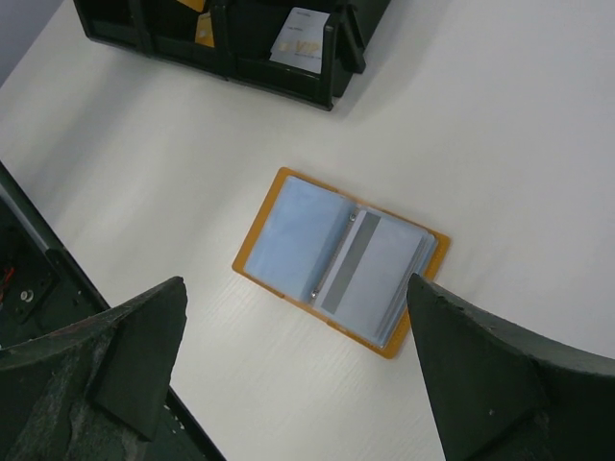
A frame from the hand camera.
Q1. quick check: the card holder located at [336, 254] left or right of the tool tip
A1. right

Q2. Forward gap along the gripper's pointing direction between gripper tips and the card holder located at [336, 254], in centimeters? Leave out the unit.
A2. 10.4

